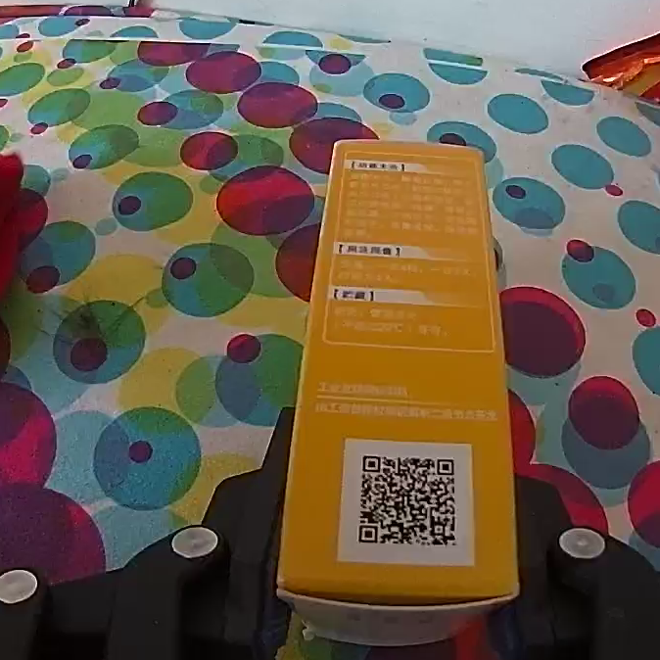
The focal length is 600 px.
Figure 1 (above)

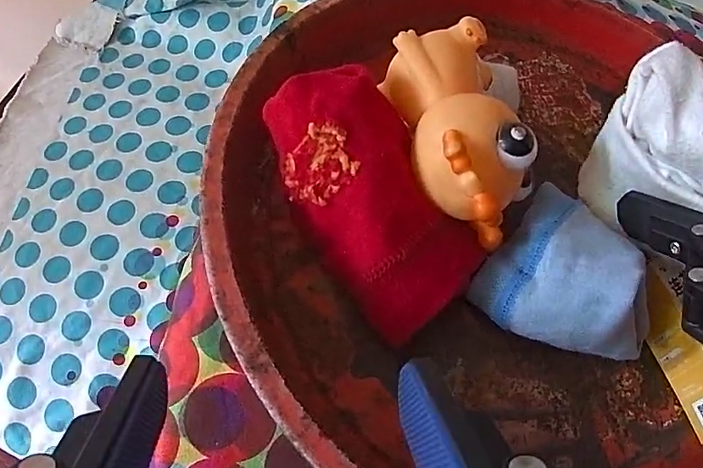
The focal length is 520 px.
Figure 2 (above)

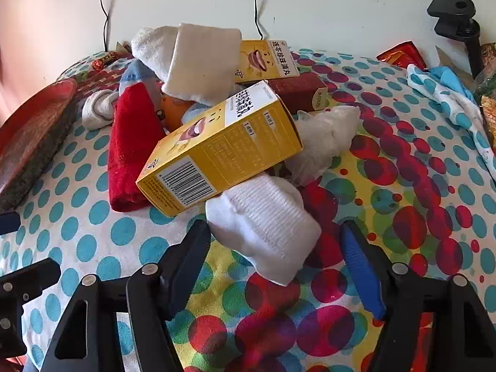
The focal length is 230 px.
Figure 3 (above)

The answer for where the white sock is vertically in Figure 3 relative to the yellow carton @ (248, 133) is down.
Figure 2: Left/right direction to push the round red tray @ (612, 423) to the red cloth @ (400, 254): left.
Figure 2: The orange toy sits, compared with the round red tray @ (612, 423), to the left in the photo.
